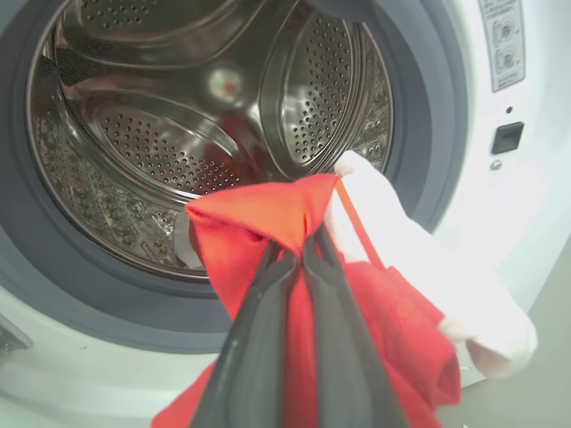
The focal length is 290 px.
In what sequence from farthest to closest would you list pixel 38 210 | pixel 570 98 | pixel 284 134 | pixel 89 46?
pixel 284 134 > pixel 89 46 > pixel 38 210 > pixel 570 98

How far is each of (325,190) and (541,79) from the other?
0.20 m

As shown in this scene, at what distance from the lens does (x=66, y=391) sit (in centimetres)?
27.5

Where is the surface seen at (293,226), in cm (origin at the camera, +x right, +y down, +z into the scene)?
(0.3, 0.4, 9.7)

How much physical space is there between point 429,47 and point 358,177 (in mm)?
109

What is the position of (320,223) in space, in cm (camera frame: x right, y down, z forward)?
(1.2, 0.4, 10.3)

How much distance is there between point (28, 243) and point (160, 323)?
0.394 feet

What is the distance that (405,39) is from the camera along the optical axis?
0.517ft

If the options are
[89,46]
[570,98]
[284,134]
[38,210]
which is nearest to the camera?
[570,98]

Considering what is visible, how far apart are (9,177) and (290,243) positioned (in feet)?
0.73

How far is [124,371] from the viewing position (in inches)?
11.27

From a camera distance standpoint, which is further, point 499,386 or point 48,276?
point 499,386

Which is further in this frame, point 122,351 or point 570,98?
point 122,351

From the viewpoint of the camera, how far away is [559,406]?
435 mm

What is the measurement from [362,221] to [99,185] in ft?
1.76

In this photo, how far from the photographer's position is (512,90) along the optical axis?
0.612 feet

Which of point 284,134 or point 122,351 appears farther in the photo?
point 284,134

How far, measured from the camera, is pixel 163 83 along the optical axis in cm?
50.4

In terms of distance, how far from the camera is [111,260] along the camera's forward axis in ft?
0.99

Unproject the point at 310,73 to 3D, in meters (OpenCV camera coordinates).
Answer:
(0.046, -0.266, 0.543)

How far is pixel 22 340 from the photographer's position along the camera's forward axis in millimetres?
236

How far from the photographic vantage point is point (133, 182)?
0.60 metres

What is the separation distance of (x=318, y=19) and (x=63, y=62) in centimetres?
41.8
